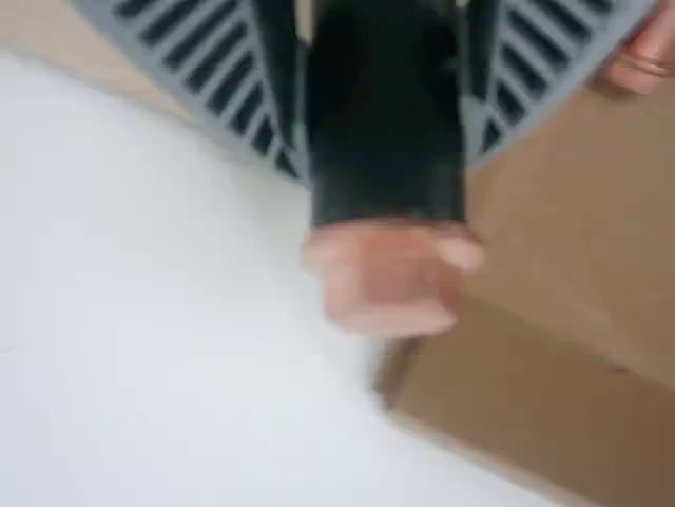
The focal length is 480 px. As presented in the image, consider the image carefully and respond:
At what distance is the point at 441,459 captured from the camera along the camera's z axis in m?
0.26

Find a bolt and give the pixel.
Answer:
(392, 277)

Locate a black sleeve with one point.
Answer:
[385,117]
